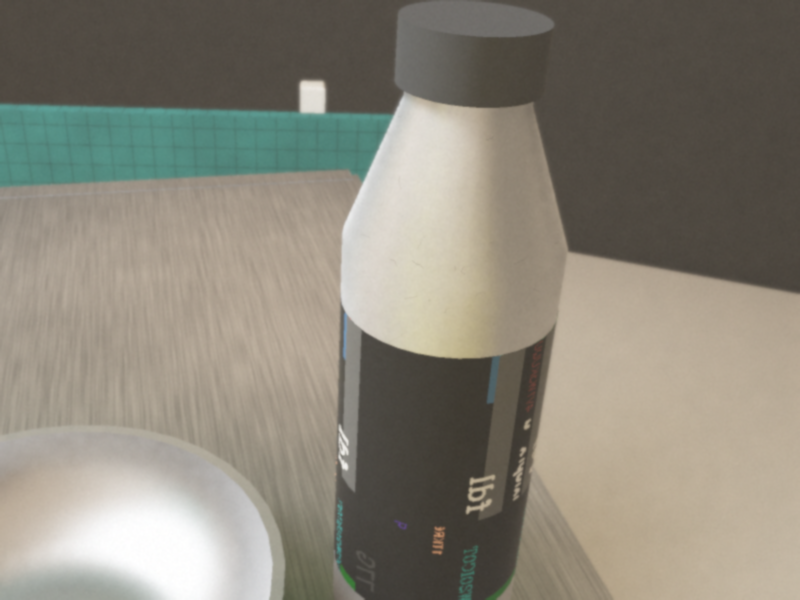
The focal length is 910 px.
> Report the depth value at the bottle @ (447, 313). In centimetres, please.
The z-distance from the camera to the bottle @ (447, 313) is 17.9 cm.
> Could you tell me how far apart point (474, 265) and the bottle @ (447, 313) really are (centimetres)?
The Euclidean distance from point (474, 265) to the bottle @ (447, 313) measures 1.1 cm.
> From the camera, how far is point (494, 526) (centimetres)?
From where the picture was taken, point (494, 526) is about 21.3 cm away.
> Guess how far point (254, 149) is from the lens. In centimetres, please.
From the lens, point (254, 149) is about 105.9 cm away.
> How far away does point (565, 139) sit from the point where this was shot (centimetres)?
The range from the camera to point (565, 139) is 329.4 cm.
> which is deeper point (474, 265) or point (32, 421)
Of point (474, 265) and point (32, 421), the one farther from the camera is point (32, 421).
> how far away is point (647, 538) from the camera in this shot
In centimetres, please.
In camera coordinates, point (647, 538) has a depth of 217.4 cm.
